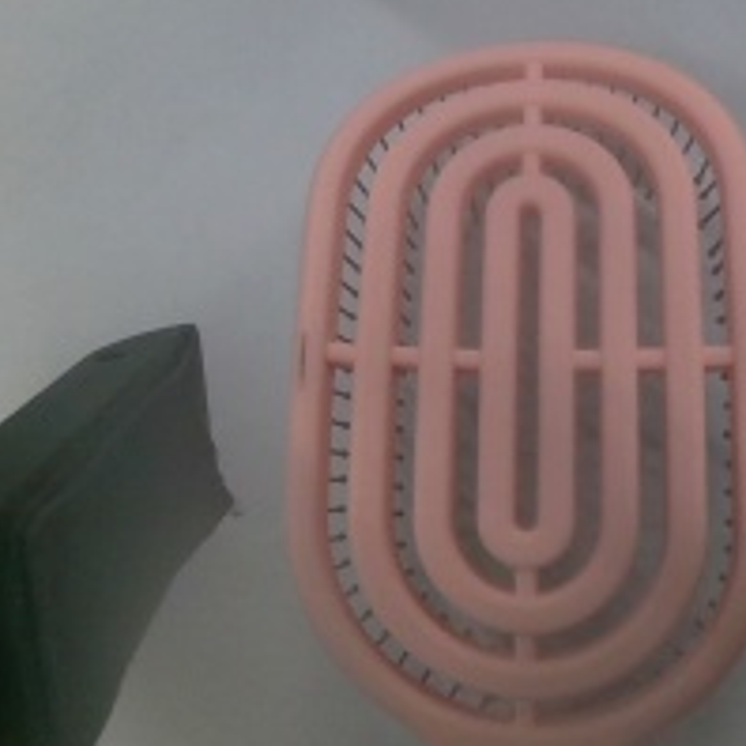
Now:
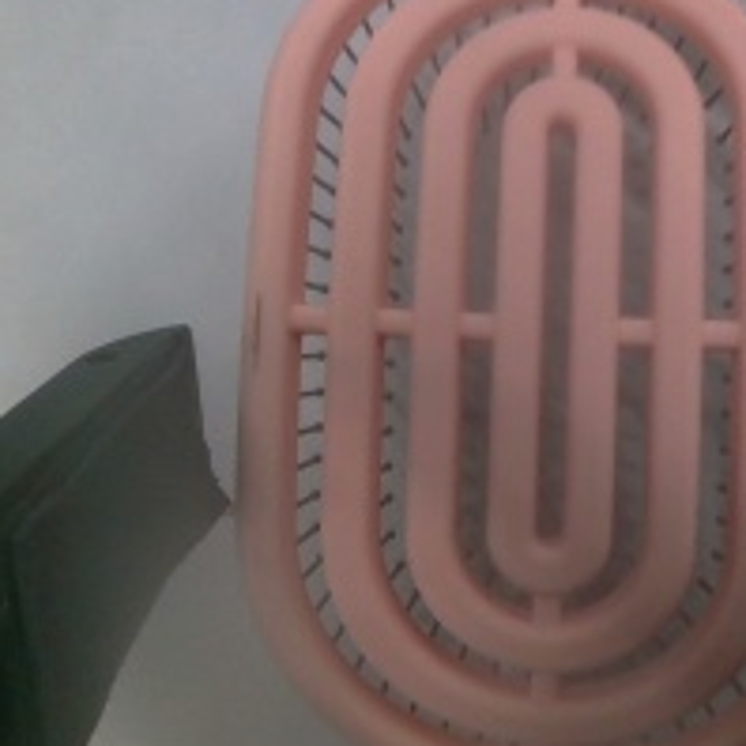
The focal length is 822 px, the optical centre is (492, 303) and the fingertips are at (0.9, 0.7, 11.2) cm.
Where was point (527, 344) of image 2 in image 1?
[505, 371]
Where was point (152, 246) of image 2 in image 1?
[209, 319]
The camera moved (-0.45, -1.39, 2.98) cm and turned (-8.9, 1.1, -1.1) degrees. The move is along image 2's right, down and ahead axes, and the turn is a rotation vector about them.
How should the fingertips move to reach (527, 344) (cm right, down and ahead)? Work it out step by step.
In image 1: (505, 371)
Lens distortion: small
Without the rotation = (505, 371) rotated by (8.9, -1.1, 1.1) degrees = (489, 243)
Disparity in y = 243 − 344 = -101 px
Pixels from centre = 243 − 303 = -60 px
Depth = (focal length × move down − pixels from centre × move ahead) ÷ disparity = (822 × (-1.39) − (-60) × 2.98) ÷ (-101) = (-1142.58 − (-178.8)) ÷ (-101) = -963.78 ÷ (-101) = 9.5 cm
Right of the camera = (x − centre x) × depth ÷ focal length = (527 − 492) × 9.5 ÷ 822 = 0.4 cm
Down from the camera = (y − centre y) × depth ÷ focal length = (344 − 303) × 9.5 ÷ 822 = 0.5 cm
Offset = (right, down, depth) − fingertips = (0.4, 0.5, 9.5) − (0.9, 0.7, 11.2) = (-0.5, -0.2, -1.7) cm
Between the fingers? yes
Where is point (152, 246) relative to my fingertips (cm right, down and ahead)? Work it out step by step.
In image 1: (209, 319)
Lens distortion: small
Without the rotation = (209, 319) rotated by (8.9, -1.1, 1.1) degrees = (189, 185)
Disparity in y = 185 − 246 = -61 px
Pixels from centre = 185 − 303 = -118 px
Depth = (focal length × move down − pixels from centre × move ahead) ÷ disparity = (822 × (-1.39) − (-118) × 2.98) ÷ (-61) = (-1142.58 − (-351.64)) ÷ (-61) = -790.94 ÷ (-61) = 13.0 cm
Right of the camera = (x − centre x) × depth ÷ focal length = (152 − 492) × 13.0 ÷ 822 = -5.4 cm
Down from the camera = (y − centre y) × depth ÷ focal length = (246 − 303) × 13.0 ÷ 822 = -0.9 cm
Offset = (right, down, depth) − fingertips = (-5.4, -0.9, 13.0) − (0.9, 0.7, 11.2) = (-6.3, -1.6, 1.8) cm
Between the fingers? no
